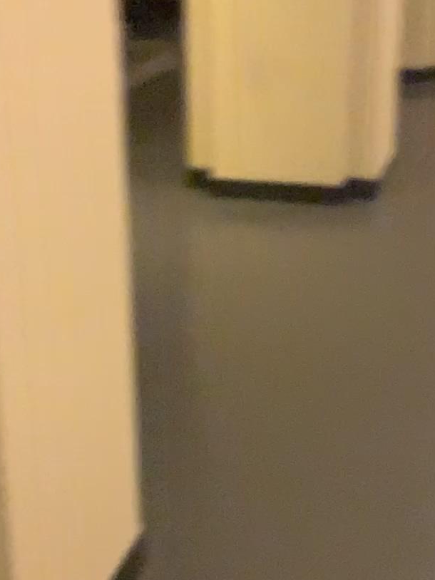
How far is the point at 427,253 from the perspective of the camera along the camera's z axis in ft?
13.8

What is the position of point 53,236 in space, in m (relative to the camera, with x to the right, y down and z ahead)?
(-0.28, -0.09, 1.96)

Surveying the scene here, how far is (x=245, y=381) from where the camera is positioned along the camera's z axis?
3218 millimetres

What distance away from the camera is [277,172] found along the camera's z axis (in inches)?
187

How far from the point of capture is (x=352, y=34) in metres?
4.55

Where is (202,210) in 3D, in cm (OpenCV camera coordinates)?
(-6, -32, 470)

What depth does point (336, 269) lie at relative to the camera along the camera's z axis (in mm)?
4051

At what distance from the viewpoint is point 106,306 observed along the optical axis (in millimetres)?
2087

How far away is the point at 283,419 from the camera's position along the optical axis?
3012 mm

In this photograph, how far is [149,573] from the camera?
237cm

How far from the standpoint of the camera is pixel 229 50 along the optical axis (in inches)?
182
